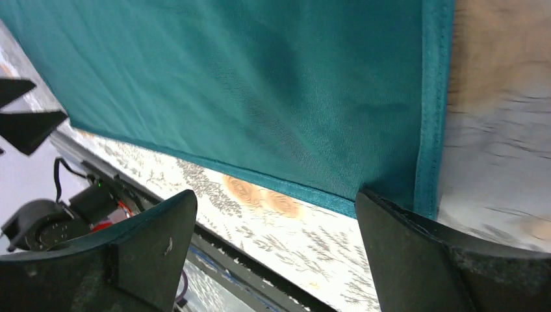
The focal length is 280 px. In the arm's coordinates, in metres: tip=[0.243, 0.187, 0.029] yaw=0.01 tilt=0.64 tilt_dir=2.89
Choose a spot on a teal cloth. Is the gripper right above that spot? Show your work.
Teal cloth: at (284, 91)
Going straight down, the gripper lands at: (303, 165)
Offset right in the image: about -0.013 m
Offset up in the image: about 0.045 m
Image right, in the arm's axes = (cos(yaw), sin(yaw)) = (cos(0.01), sin(0.01)) = (1.000, 0.010)
Image up, in the arm's axes = (-sin(yaw), cos(yaw)) = (-0.010, 1.000)
Move = offset right * image right + offset up * image up = -0.013 * (1.000, 0.010) + 0.045 * (-0.010, 1.000) = (-0.013, 0.045) m
Goal = tip + move = (0.243, 0.187) + (-0.013, 0.045) = (0.230, 0.232) m
Length of the move = sqrt((-0.013)^2 + 0.045^2) = 0.047 m
Lined up (within 0.02 m)? 0.047 >= 0.02, so no
